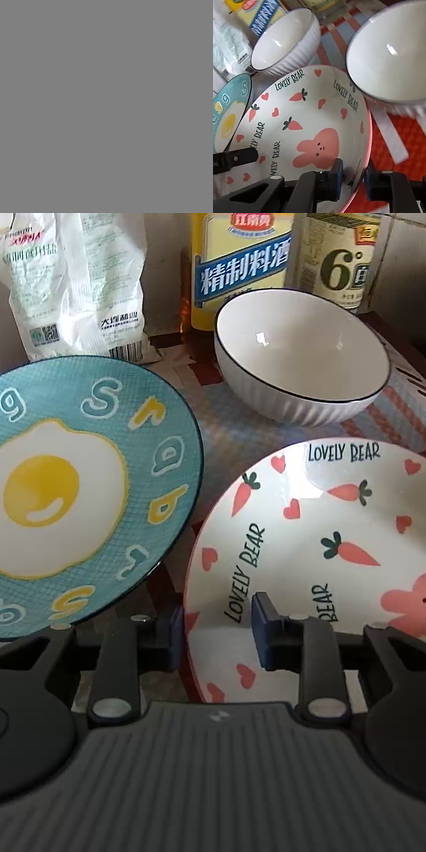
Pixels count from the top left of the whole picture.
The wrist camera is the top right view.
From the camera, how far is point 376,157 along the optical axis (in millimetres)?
166

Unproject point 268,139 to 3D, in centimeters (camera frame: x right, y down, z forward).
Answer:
(-6.1, 3.8, 22.9)

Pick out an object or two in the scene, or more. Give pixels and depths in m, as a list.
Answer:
- bunny plate [311,117]: 0.215 m

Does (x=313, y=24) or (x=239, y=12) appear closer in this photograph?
(x=313, y=24)

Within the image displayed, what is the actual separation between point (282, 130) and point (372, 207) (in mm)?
130

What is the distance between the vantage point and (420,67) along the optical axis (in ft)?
0.524

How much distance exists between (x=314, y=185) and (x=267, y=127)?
0.531ft

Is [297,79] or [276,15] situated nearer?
[297,79]

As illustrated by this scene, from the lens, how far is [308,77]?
224mm

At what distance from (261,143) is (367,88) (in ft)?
0.482

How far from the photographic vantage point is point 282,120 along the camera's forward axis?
0.764 feet

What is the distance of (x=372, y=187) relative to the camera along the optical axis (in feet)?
0.297

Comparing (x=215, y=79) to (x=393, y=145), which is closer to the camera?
(x=393, y=145)

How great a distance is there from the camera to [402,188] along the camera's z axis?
74mm

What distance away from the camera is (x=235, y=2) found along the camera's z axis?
0.924 feet

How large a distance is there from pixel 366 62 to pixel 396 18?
2.19 inches

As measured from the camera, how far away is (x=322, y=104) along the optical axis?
0.212 meters

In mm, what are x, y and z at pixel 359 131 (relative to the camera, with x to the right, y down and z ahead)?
(34, 22, 166)
